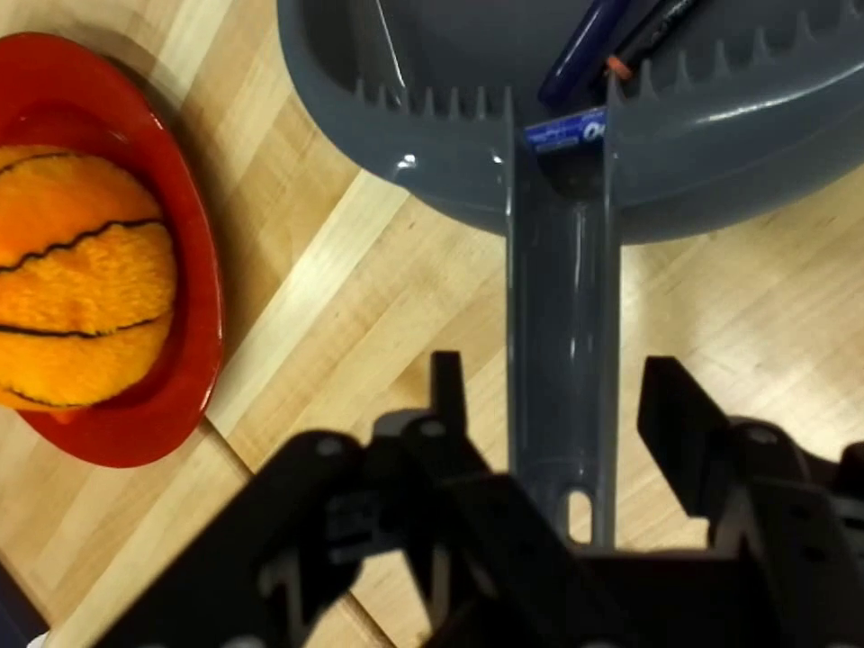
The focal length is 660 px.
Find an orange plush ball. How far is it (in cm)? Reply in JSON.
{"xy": [26, 262], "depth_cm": 29.6}
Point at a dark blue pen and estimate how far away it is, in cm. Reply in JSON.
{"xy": [582, 52], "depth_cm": 24.5}
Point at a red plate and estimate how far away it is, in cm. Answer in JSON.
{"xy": [42, 93], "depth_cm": 37.3}
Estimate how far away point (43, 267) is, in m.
0.299
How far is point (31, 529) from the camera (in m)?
0.541
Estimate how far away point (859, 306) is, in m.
0.225
